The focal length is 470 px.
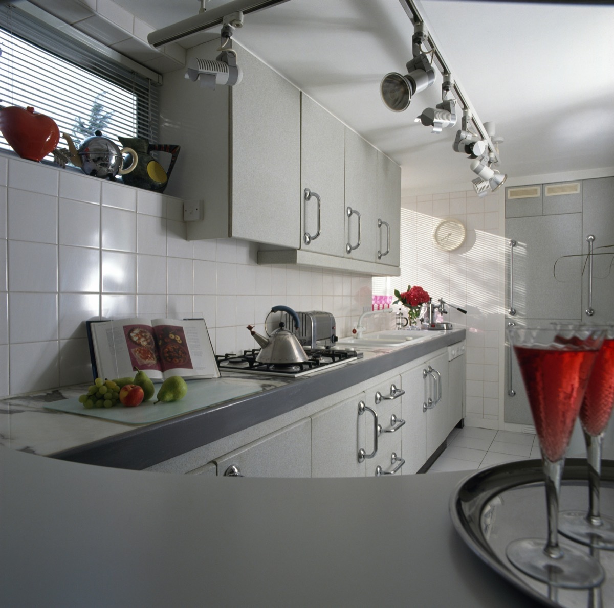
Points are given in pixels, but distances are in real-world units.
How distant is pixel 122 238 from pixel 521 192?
3.75m

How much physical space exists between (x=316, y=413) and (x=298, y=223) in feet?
3.29

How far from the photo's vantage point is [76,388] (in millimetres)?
1586

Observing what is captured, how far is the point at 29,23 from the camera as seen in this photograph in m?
1.65

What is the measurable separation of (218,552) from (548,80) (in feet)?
8.83

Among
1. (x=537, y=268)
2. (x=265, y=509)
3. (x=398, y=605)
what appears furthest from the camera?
(x=537, y=268)

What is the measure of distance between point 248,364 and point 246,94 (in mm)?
1158

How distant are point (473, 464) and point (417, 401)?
2.85 ft

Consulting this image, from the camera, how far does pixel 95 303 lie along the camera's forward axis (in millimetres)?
1688

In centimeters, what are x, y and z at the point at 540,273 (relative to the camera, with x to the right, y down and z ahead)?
(211, -28, 422)

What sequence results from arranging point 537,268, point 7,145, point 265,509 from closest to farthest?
point 265,509 < point 7,145 < point 537,268

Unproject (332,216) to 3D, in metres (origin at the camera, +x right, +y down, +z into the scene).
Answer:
(0.14, -0.50, 2.67)

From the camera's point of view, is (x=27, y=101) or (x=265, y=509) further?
(x=27, y=101)

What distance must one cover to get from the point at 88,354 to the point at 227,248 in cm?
88

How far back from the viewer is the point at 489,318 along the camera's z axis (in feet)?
14.5

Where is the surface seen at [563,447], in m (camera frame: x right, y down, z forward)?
(0.21, 0.12, 0.39)

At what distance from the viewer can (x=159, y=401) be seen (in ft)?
4.43

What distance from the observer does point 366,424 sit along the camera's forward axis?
2213mm

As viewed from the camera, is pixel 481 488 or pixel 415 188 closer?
pixel 481 488

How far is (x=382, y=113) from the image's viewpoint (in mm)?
2754

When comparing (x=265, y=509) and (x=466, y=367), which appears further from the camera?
(x=466, y=367)

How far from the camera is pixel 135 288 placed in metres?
1.84

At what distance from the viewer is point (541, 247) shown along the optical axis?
4.21 m
